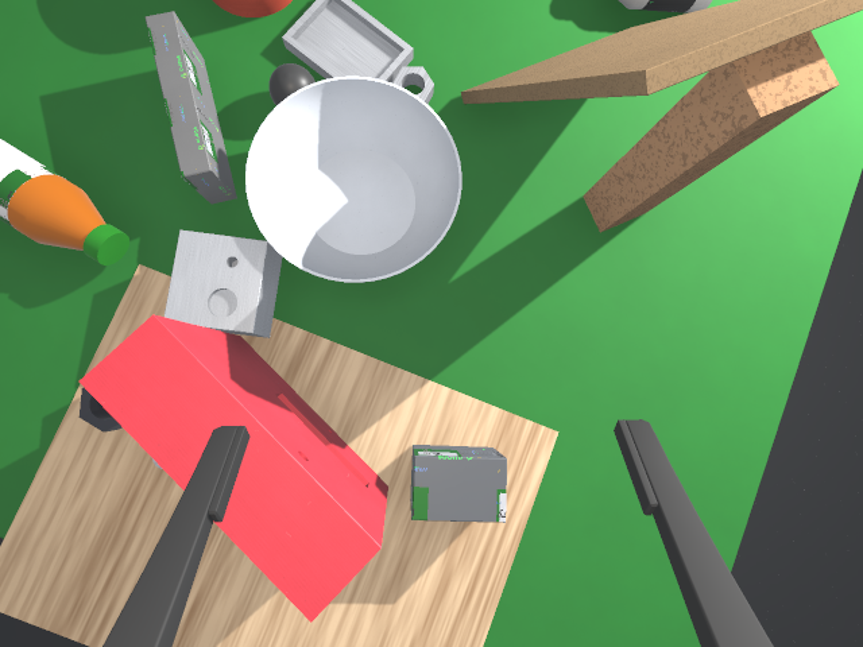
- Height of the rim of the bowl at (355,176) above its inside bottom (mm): 52 millimeters
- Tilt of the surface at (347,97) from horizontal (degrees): 64 degrees
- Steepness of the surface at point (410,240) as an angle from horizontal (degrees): 49 degrees
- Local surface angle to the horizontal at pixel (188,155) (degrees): 0 degrees
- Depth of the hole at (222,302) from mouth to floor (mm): 4 millimeters
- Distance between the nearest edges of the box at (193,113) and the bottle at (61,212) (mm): 65 millimeters
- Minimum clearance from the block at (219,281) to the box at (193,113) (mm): 37 millimeters
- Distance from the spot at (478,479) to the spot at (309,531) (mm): 135 millimeters
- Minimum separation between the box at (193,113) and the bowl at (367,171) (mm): 25 millimeters
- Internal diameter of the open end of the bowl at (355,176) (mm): 160 millimeters
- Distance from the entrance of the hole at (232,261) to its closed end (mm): 12 millimeters
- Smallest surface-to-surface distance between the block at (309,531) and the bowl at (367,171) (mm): 72 millimeters
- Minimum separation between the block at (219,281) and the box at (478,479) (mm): 150 millimeters
